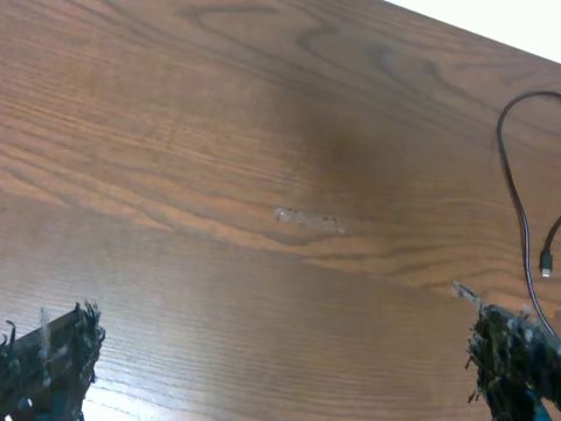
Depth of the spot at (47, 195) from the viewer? The camera is 37.0 cm from the spot at (47, 195).
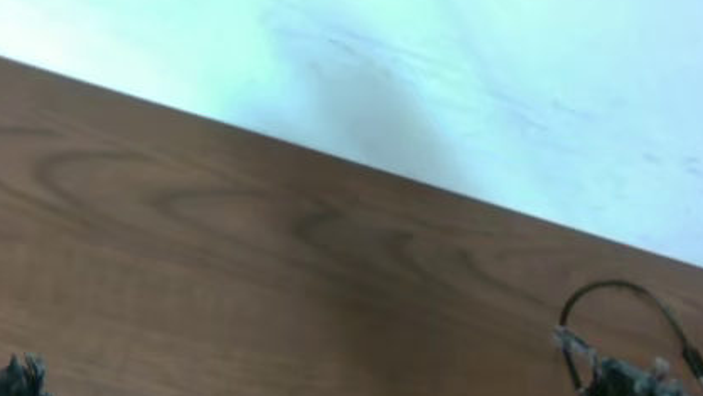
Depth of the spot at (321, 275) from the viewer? The camera is 50.2 cm from the spot at (321, 275).
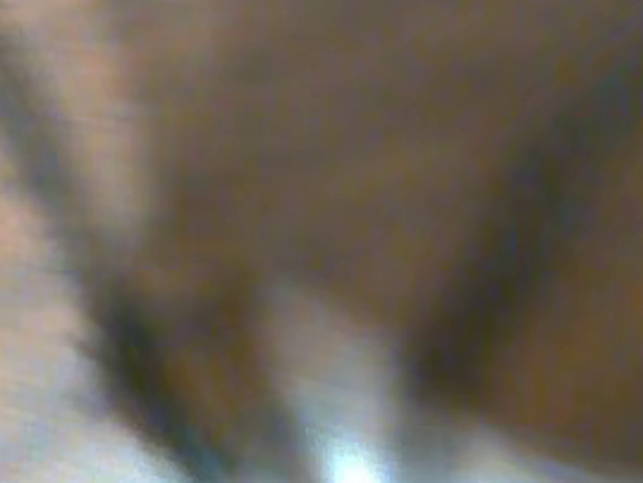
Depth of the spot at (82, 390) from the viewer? The camera is 12.0 cm from the spot at (82, 390).
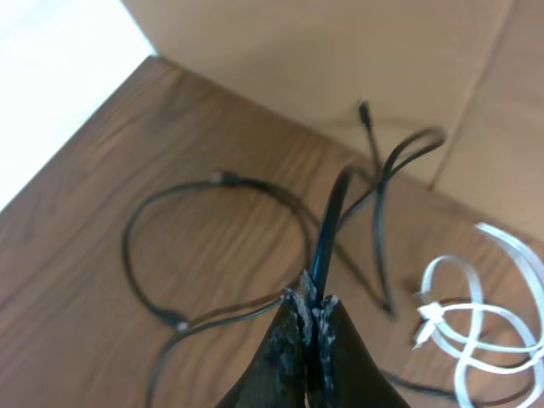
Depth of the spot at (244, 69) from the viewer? The camera is 40.0 cm from the spot at (244, 69).
